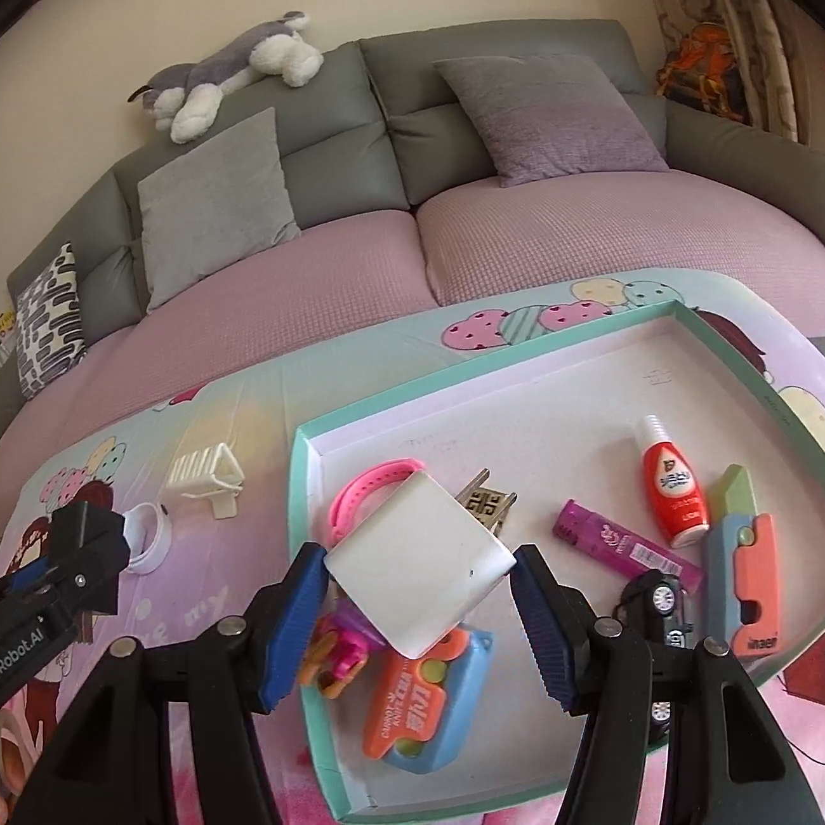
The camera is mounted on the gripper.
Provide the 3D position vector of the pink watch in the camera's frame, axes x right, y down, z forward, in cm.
(-2.6, 2.2, 22.8)
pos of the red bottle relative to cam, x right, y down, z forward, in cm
(12.4, 2.0, 15.9)
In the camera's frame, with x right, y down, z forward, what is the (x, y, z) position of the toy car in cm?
(9.4, 5.9, 11.9)
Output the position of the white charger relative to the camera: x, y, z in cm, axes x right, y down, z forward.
(0.1, 3.1, 10.3)
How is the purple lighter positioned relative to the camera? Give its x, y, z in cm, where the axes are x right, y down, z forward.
(9.7, 4.5, 15.8)
